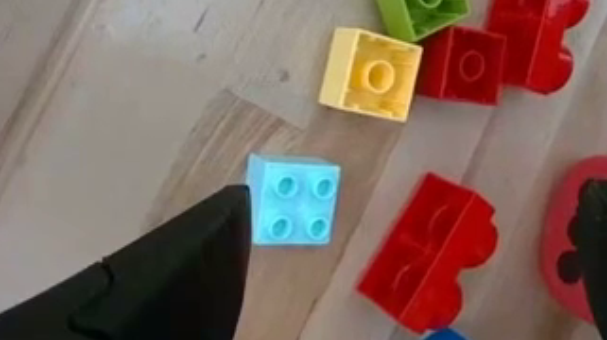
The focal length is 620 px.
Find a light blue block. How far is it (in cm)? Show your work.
Location: (292, 203)
Edge pixels: (294, 155), (294, 246)
Size in pixels = 246 - 155 = 91 px
True size ≈ 3.5 cm
Distance from the camera = focal length · true size / size in pixels = 620 · 3.5 / 91 = 23.8 cm
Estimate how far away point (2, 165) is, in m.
0.202
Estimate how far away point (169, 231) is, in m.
0.086
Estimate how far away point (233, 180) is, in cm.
24.2
